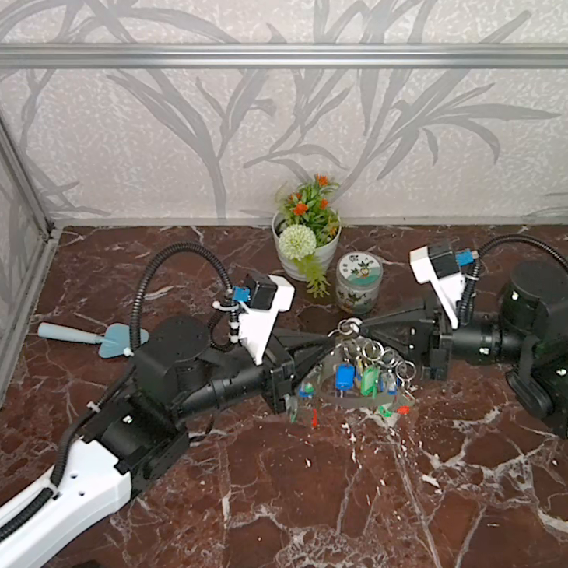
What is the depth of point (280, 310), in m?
0.606
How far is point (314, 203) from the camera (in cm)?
105.6
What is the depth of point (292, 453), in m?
0.917
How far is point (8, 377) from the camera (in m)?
1.015
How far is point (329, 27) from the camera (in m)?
0.958
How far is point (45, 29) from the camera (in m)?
0.953
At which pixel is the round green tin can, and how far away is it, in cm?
(359, 272), 104.0 cm
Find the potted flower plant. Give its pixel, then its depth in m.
(306, 225), 1.026 m
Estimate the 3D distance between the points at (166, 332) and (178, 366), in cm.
3.6
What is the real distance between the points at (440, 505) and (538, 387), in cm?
35.8
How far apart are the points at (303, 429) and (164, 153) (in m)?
0.606
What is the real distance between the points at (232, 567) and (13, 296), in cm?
70.9
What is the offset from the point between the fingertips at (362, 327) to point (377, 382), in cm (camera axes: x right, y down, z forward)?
1.9, 6.8, 1.0
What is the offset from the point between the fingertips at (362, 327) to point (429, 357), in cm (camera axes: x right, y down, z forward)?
6.7, 2.8, -5.5
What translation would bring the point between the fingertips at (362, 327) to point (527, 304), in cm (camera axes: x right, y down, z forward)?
15.5, -3.3, -10.2
